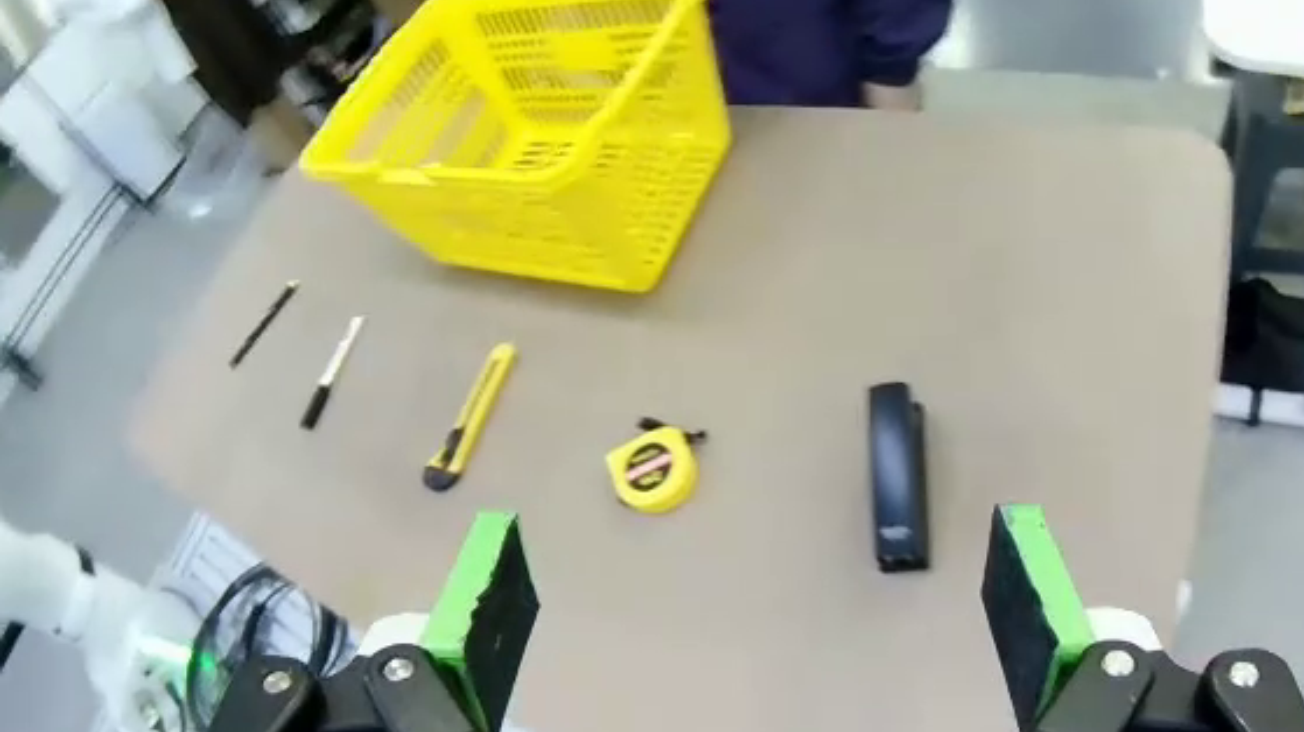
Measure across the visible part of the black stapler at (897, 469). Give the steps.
Actual span: about 11.8 cm
Edge pixels: (893, 383), (903, 569)
Span in pixels = sqrt((903 - 893)^2 + (569 - 383)^2) = 186 px
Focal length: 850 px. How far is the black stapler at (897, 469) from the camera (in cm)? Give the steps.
Distance = focal length * actual span / span in pixels = 850 * 11.8 / 186 = 53.9 cm
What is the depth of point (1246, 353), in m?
1.358
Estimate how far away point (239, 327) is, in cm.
93.4
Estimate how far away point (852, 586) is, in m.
0.515
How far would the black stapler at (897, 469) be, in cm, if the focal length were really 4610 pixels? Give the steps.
Distance = focal length * actual span / span in pixels = 4610 * 11.8 / 186 = 292.5 cm
